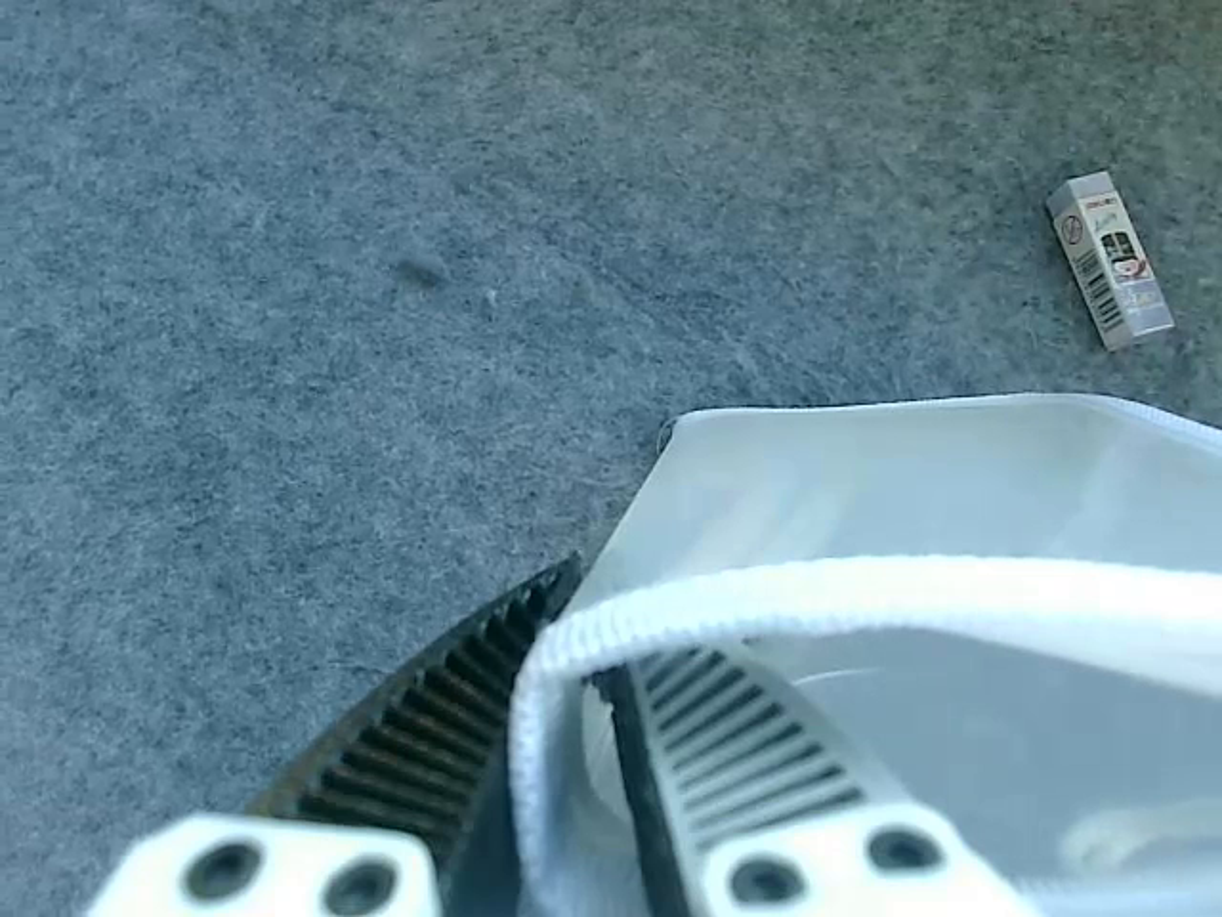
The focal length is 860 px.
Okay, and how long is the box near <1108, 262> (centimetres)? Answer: I'd guess 5.8 cm.
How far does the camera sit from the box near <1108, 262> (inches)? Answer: Depth: 11.2 in.
